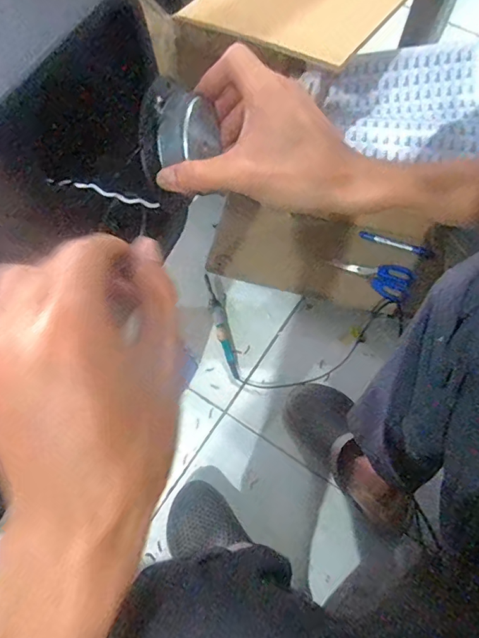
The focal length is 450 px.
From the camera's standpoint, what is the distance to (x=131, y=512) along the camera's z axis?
0.169 meters

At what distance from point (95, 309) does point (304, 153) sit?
0.187m

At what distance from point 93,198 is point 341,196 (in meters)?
0.186

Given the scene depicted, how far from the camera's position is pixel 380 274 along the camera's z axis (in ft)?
2.483

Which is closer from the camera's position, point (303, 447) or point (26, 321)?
point (26, 321)

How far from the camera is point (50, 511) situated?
169 millimetres

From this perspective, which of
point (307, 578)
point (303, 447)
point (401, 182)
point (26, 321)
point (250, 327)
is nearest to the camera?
point (26, 321)

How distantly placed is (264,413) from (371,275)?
0.954ft

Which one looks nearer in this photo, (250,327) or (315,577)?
(315,577)

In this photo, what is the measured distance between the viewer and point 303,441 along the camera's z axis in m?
0.737

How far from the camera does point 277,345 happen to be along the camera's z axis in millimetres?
802

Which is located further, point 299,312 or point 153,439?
point 299,312

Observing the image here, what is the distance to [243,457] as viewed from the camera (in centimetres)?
72.1

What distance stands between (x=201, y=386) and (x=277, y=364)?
136 millimetres

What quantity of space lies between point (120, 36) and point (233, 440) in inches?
22.84

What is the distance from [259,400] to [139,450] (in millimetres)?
596

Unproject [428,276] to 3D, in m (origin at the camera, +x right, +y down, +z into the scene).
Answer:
(0.316, -0.070, 0.755)

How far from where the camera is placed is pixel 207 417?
74.8cm

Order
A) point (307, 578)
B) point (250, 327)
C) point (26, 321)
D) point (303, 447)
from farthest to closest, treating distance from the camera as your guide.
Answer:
1. point (250, 327)
2. point (303, 447)
3. point (307, 578)
4. point (26, 321)

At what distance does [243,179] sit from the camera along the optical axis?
0.295 metres

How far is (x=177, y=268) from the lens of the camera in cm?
85.5

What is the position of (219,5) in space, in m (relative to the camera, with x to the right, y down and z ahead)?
(-0.031, -0.488, 0.704)

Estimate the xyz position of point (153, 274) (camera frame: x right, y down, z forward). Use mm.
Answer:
(-38, -20, 201)
